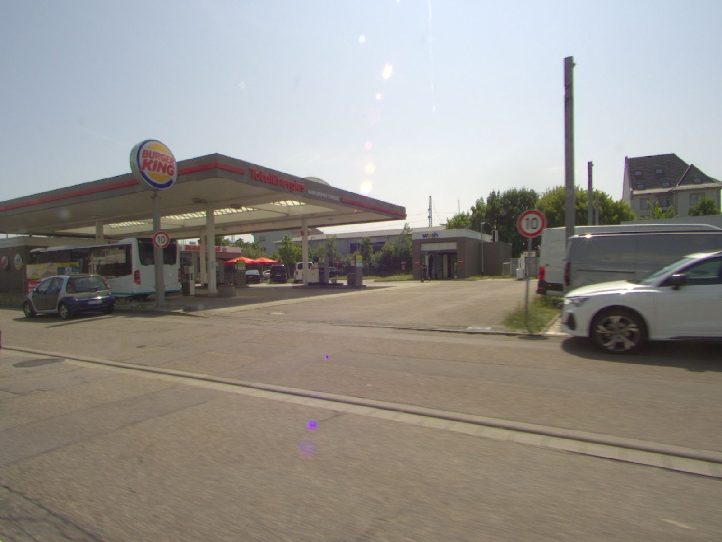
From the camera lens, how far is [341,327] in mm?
10937

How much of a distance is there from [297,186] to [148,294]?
34.0 feet

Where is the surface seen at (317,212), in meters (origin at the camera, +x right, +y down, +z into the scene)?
(-2.99, -3.73, 29.68)

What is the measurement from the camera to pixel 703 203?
75246 millimetres

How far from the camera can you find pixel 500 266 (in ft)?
148

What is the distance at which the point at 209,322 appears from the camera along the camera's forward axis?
12.4 m

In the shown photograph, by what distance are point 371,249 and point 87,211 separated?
4277cm

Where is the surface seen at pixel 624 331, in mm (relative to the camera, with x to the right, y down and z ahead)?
(4195, 932, 7293)

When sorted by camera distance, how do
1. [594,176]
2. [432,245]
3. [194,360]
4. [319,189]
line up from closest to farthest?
[194,360] < [319,189] < [594,176] < [432,245]

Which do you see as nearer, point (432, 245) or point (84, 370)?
point (84, 370)

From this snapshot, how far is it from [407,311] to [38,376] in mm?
9912

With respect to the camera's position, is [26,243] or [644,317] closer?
[644,317]

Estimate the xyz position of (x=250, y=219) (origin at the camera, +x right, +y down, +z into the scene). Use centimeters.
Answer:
(-819, -365, 3243)

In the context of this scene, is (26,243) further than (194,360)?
Yes

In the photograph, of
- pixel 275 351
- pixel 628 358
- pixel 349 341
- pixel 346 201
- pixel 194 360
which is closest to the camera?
pixel 628 358

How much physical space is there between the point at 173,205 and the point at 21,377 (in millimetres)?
19918

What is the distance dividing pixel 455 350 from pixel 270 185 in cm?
1433

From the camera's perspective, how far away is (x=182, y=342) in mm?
9512

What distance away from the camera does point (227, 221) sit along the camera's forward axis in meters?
33.6

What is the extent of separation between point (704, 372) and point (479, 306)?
9470 millimetres

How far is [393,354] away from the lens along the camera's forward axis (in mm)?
7803

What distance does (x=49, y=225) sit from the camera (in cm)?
3226

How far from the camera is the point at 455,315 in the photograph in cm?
1271
